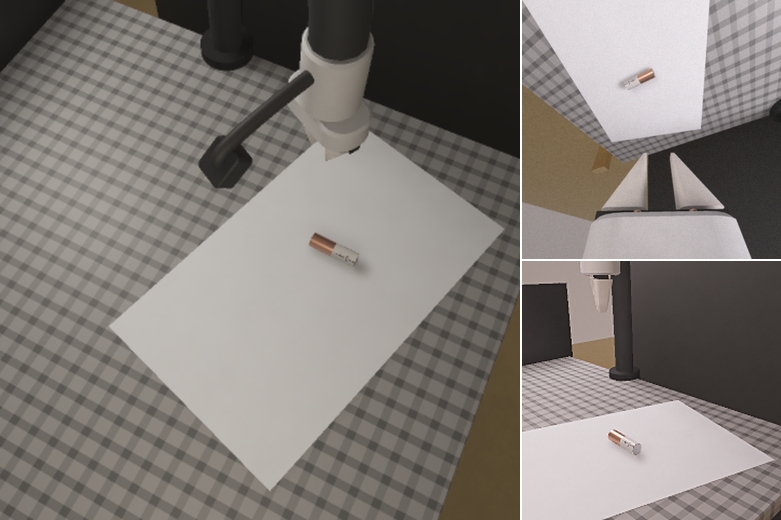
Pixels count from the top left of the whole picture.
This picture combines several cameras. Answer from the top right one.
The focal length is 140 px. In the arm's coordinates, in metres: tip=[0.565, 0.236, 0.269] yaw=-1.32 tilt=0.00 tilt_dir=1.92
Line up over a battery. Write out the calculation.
Battery: pixel (640, 79)
Spot straight below the gripper: (653, 67)
Offset right in the picture: about -0.028 m
Offset up in the picture: about -0.018 m
Picture right, in the arm's axes = (cos(yaw), sin(yaw)) = (cos(-1.32), sin(-1.32)) = (0.248, -0.969)
Picture up, in the arm's axes = (-sin(yaw), cos(yaw)) = (0.969, 0.248)
Move = offset right * picture right + offset up * picture up = -0.028 * (0.248, -0.969) + (-0.018) * (0.969, 0.248) = (-0.024, 0.023) m
New position = tip + move = (0.565, 0.236) + (-0.024, 0.023) = (0.541, 0.259) m
Distance to move = sqrt((-0.024)^2 + 0.023^2) = 0.033 m
Lined up already (within 0.02 m)? 0.033 >= 0.02, so no
